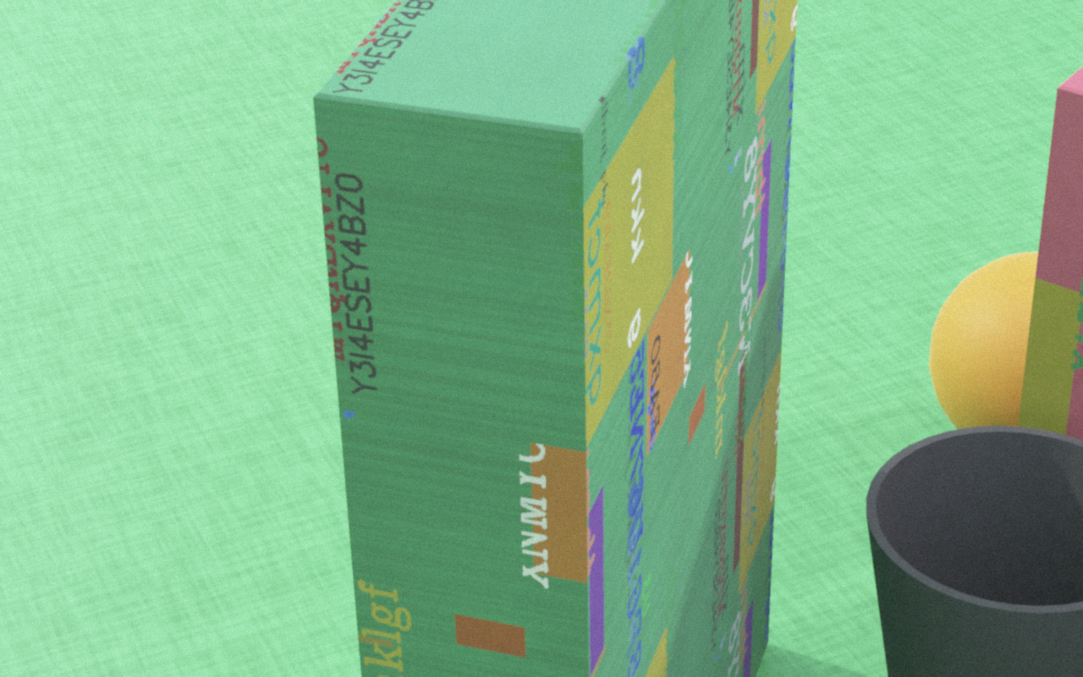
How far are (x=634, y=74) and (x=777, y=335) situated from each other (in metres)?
0.22

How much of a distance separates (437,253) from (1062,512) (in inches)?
12.51

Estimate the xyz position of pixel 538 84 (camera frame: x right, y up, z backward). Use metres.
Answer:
(-0.001, 0.049, -0.447)

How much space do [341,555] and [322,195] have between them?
0.35 meters

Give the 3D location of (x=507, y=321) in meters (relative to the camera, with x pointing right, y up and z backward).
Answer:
(-0.007, 0.003, -0.460)

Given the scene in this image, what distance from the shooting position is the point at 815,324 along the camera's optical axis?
0.90 m

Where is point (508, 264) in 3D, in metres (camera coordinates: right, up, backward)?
(-0.006, 0.014, -0.452)

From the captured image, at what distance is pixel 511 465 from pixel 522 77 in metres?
0.08

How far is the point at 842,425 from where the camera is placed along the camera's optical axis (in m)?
0.85

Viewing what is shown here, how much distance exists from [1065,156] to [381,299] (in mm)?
280

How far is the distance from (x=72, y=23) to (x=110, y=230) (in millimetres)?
207

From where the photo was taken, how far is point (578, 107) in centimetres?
43.8

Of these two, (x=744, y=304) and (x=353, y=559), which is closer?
(x=353, y=559)

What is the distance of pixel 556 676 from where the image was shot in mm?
508

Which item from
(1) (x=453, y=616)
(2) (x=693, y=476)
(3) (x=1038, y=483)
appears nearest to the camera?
(1) (x=453, y=616)

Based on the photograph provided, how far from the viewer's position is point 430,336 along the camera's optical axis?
1.536 ft

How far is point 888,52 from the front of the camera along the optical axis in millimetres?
1097

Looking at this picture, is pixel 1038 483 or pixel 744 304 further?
pixel 1038 483

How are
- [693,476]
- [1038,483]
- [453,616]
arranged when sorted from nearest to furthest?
[453,616] < [693,476] < [1038,483]

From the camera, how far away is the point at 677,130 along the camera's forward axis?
1.662ft

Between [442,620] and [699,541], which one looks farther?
[699,541]

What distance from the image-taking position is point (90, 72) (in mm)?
1096

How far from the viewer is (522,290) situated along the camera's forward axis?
0.46m
